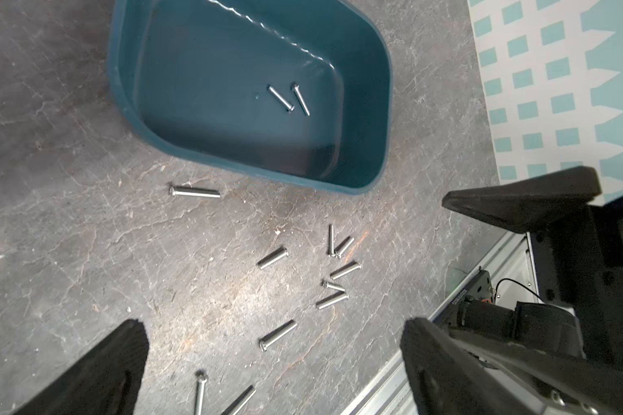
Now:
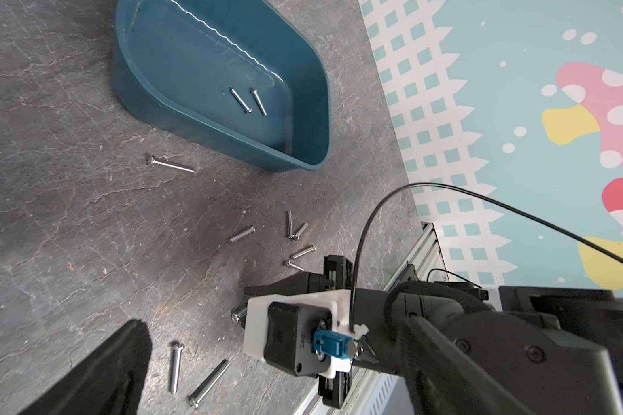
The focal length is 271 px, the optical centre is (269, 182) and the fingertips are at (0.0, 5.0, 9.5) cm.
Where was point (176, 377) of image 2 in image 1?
[201, 405]
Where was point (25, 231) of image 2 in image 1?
[51, 279]
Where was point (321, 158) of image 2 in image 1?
[371, 177]
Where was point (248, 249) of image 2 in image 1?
[281, 273]
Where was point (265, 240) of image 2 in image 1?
[301, 260]
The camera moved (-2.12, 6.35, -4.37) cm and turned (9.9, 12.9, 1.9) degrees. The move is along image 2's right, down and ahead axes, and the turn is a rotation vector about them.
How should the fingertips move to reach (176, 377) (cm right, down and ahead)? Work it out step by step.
In image 1: (201, 405)
Lens distortion: small
Without the rotation = (201, 405) rotated by (-9.9, -12.9, -1.9) degrees = (120, 531)
Disparity in y = 531 - 377 = 154 px
Pixels from centre = 531 - 182 = 349 px
Depth = (focal length · move down - pixels from centre · move ahead) / disparity = (271 · 6.35 - 349 · (-4.37)) / 154 = (1720.85 - (-1525.13)) / 154 = 3245.98 / 154 = 21.1 cm
Right of the camera ≈ -7.3 cm
Down from the camera ≈ 14.3 cm
Offset = (right, down, depth) - fingertips = (-7.3, 14.3, 21.1) - (0.0, 5.0, 9.5) = (-7.3, 9.3, 11.6) cm
Between the fingers? no
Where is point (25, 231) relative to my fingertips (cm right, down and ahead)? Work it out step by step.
In image 1: (51, 279)
Lens distortion: small
Without the rotation = (51, 279) rotated by (-9.9, -12.9, -1.9) degrees = (-102, 384)
Disparity in y = 384 - 231 = 153 px
Pixels from centre = 384 - 182 = 202 px
Depth = (focal length · move down - pixels from centre · move ahead) / disparity = (271 · 6.35 - 202 · (-4.37)) / 153 = (1720.85 - (-882.74)) / 153 = 2603.59 / 153 = 17.0 cm
Right of the camera ≈ -15.4 cm
Down from the camera ≈ 2.9 cm
Offset = (right, down, depth) - fingertips = (-15.4, 2.9, 17.0) - (0.0, 5.0, 9.5) = (-15.4, -2.1, 7.5) cm
Between the fingers? no
